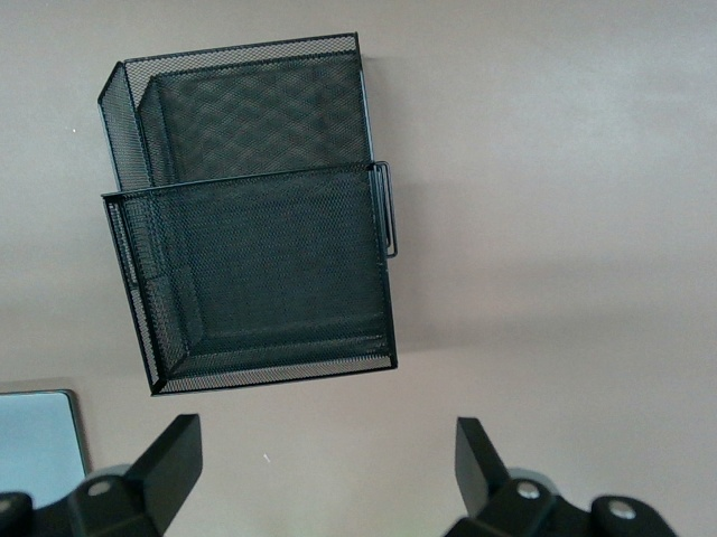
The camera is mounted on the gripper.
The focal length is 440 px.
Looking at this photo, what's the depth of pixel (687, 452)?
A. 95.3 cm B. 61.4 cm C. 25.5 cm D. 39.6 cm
B. 61.4 cm
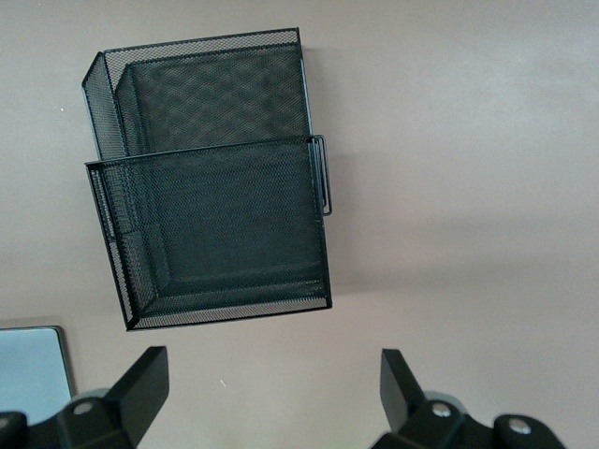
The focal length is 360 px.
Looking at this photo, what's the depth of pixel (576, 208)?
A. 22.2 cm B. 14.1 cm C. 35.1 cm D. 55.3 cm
D. 55.3 cm
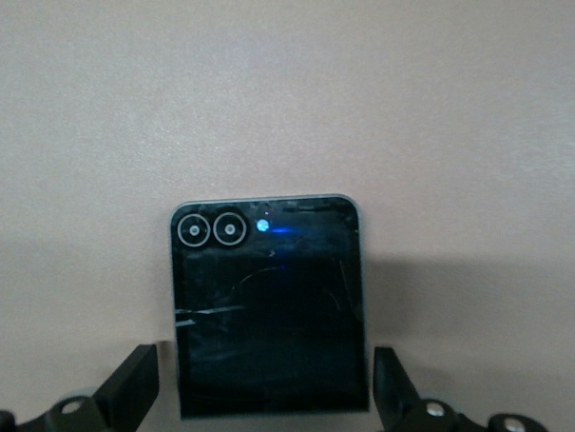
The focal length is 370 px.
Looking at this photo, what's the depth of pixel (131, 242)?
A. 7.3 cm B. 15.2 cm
B. 15.2 cm
